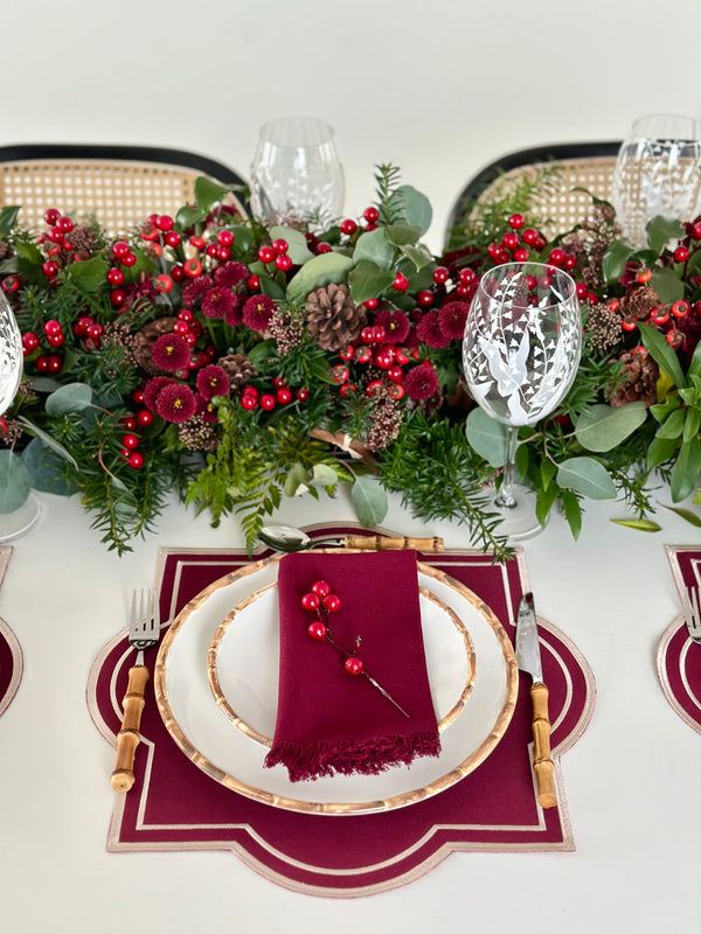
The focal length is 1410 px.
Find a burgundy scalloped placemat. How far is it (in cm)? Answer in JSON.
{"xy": [347, 838], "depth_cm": 99.3}
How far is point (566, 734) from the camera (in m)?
1.075
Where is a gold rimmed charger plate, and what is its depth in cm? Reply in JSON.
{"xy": [333, 792], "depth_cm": 100.0}
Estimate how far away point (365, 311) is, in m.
1.266
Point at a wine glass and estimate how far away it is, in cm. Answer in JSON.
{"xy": [521, 363], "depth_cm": 116.4}
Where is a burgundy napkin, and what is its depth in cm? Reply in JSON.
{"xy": [338, 696], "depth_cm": 105.3}
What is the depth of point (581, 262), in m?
1.343
